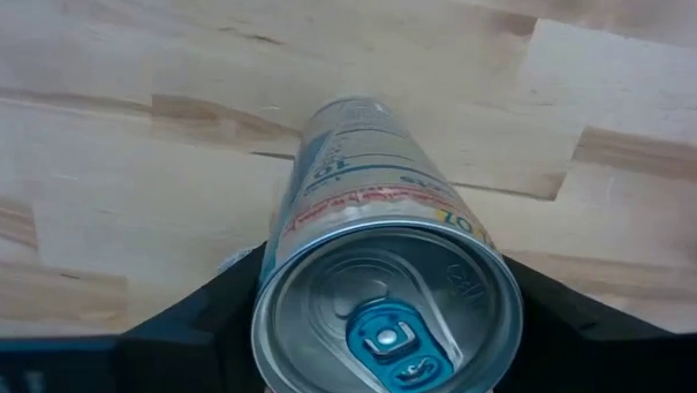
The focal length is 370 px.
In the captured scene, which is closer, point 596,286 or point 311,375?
point 311,375

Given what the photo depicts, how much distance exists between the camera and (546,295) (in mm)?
71

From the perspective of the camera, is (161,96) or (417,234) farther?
(161,96)

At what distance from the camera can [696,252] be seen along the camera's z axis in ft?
0.764

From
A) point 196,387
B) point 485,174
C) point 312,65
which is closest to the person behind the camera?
point 196,387

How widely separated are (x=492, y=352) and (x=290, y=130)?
14.7 centimetres

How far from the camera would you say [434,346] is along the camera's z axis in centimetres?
7.1

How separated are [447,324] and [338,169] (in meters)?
0.040

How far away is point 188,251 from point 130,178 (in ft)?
0.171

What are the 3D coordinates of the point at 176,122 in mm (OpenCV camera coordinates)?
(-88, -38, 189)

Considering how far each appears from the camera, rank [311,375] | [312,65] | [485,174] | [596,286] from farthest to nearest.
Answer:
[596,286], [485,174], [312,65], [311,375]

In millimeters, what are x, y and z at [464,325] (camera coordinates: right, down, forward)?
(23, 26, 74)

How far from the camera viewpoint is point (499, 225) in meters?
0.218

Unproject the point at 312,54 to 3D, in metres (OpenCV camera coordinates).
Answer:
(-0.017, -0.068, 0.179)

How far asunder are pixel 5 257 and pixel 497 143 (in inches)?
11.48

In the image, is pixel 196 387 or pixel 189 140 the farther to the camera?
pixel 189 140

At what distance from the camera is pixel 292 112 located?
0.620ft

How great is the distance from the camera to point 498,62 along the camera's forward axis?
183 millimetres

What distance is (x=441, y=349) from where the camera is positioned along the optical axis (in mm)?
72

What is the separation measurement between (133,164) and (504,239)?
21.3cm

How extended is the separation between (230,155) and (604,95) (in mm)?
195

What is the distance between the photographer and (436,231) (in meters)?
0.067

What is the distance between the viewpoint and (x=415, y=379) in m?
0.072
